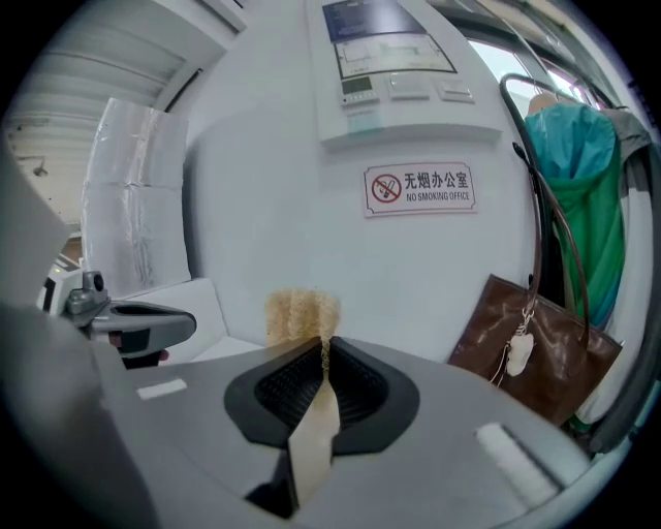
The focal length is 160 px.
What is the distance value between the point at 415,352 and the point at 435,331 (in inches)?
3.03

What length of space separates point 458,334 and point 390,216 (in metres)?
0.326

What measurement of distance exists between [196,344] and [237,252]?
1.172 ft

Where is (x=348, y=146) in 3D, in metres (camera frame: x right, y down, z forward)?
(0.044, -0.271, 0.311)

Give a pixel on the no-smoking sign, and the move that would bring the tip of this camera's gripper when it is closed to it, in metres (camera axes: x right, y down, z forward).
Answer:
[420, 189], offset (0.202, -0.210, 0.182)

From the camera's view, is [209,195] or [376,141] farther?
[209,195]

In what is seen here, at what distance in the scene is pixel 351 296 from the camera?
37.0 cm

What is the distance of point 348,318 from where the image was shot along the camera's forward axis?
1.250 feet

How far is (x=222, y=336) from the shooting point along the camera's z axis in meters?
0.506

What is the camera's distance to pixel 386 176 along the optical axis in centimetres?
30.6

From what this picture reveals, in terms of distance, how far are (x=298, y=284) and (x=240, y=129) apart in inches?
22.06

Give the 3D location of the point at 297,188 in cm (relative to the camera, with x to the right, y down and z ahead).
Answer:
(-8.0, -18.9, 37.0)

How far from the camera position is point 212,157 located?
1.459 ft

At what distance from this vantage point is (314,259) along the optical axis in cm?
38.6

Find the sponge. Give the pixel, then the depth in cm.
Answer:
(301, 313), 11.5 cm

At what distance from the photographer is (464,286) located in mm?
282

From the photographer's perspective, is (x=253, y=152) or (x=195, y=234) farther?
(x=195, y=234)

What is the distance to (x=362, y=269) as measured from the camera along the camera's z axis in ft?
1.160

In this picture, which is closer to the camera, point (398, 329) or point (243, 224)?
point (398, 329)

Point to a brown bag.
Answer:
[563,362]
